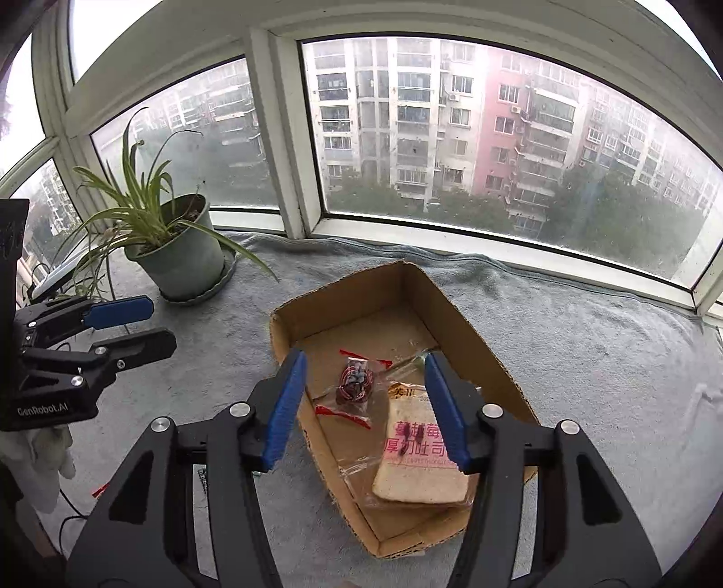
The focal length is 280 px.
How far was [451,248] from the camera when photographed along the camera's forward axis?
1.290ft

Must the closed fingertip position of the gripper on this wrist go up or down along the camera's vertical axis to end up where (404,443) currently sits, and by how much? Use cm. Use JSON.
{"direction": "down", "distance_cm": 9.2}

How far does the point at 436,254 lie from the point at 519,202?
5.85 inches

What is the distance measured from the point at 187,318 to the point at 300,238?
0.217m

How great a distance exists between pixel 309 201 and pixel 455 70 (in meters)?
0.277

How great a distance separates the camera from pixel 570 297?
0.332 m

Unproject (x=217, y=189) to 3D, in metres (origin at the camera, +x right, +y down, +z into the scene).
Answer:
(-0.280, -0.185, 0.460)

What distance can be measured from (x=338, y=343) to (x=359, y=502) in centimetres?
17.5

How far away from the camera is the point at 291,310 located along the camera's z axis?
0.281m

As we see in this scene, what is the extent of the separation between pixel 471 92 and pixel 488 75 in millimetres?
33

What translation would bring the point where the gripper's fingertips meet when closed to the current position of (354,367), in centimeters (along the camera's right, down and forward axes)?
(-0.9, 3.9, 12.1)

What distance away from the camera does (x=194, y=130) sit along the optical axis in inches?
14.55

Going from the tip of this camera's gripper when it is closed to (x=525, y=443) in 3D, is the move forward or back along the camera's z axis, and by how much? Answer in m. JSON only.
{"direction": "back", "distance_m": 0.066}

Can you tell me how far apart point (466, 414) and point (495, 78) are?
1.118 feet

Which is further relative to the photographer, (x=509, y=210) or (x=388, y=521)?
(x=509, y=210)

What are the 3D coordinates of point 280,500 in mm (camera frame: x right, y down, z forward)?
(-78, 202, 196)

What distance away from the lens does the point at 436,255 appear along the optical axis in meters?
0.394

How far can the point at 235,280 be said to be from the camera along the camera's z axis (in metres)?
0.392

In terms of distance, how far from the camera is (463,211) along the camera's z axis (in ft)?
1.249

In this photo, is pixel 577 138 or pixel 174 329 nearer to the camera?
pixel 577 138

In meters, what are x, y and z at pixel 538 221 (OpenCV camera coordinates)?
(0.263, -0.096, 0.349)

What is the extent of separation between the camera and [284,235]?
1.464 feet

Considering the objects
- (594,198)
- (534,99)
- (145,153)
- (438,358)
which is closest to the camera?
(438,358)

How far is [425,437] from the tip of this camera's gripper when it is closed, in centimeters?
12.1

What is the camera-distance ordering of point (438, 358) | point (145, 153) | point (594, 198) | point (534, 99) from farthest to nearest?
point (145, 153), point (594, 198), point (534, 99), point (438, 358)

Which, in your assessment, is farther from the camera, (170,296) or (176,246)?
(170,296)

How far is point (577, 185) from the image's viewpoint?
0.935ft
